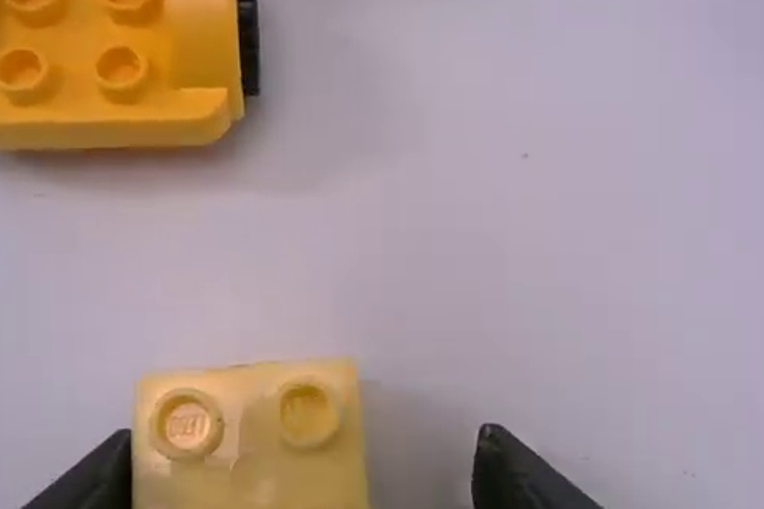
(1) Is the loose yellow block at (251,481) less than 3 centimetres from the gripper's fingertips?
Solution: Yes
